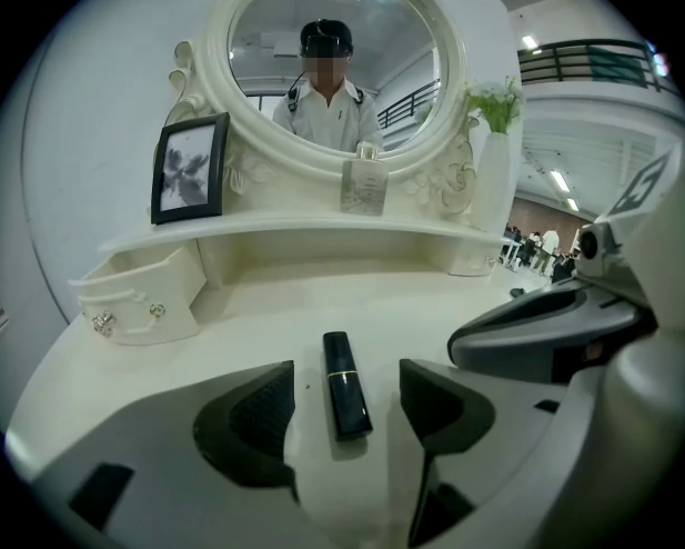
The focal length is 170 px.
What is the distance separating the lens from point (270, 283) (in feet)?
0.735

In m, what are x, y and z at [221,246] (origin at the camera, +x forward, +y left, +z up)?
(0.202, 0.167, 0.040)

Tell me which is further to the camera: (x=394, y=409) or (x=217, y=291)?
(x=217, y=291)

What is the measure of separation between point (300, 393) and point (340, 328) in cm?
7.5

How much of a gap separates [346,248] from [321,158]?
0.164 m

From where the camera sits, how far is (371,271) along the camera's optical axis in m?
0.281

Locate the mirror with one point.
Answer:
[391,47]

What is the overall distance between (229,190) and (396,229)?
0.881 ft

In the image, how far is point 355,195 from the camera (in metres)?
0.215

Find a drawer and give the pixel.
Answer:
[138, 300]

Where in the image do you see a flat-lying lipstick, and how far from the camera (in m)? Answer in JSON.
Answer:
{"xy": [343, 386], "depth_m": 0.094}

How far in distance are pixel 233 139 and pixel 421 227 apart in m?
0.314

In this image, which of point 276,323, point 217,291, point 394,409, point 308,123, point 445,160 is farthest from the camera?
point 445,160

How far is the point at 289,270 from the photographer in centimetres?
26.2

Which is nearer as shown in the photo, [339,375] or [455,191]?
[339,375]

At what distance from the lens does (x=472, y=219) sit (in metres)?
0.312

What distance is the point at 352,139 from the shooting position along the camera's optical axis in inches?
10.87

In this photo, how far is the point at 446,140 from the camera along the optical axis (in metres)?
0.255

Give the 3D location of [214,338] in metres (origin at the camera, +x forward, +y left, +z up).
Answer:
(0.134, 0.124, -0.061)

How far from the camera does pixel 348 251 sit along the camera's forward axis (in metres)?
0.326
